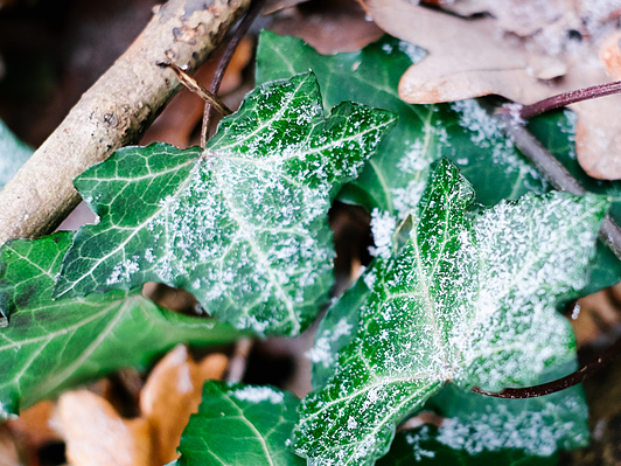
How far into the scene is the curled dry leaf @ x=141, y=435, counting from the camera? In cm, please. Just the number.
12.5
